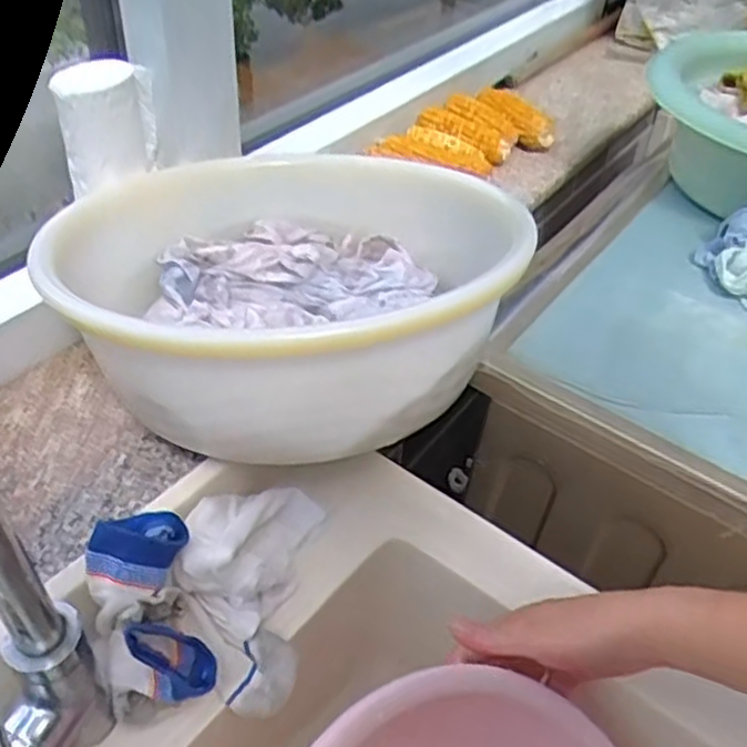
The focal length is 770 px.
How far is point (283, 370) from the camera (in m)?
0.529
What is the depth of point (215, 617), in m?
0.481
